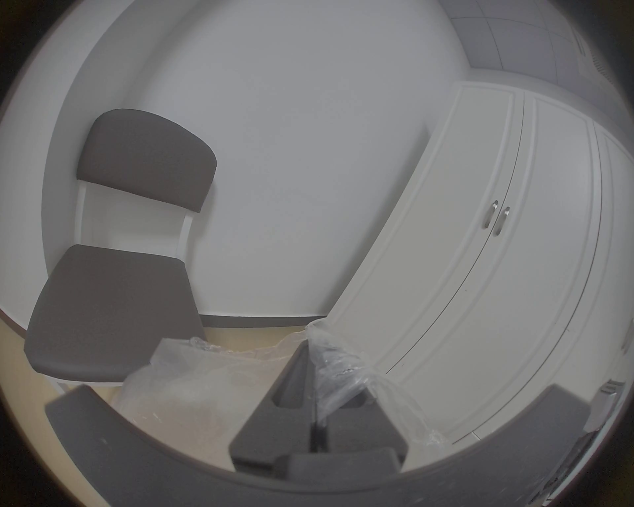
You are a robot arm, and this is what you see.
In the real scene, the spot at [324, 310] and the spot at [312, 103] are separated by 48.0 inches, point to point.
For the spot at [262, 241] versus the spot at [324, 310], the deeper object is the spot at [324, 310].
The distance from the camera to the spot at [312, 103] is 19.7 inches.
